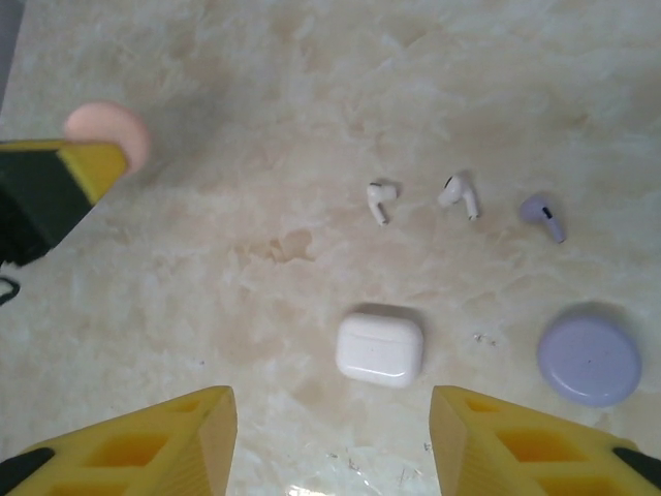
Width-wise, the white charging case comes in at 6 centimetres.
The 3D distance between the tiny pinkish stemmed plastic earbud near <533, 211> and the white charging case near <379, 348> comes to 13 centimetres.
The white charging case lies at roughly 26 centimetres from the camera.
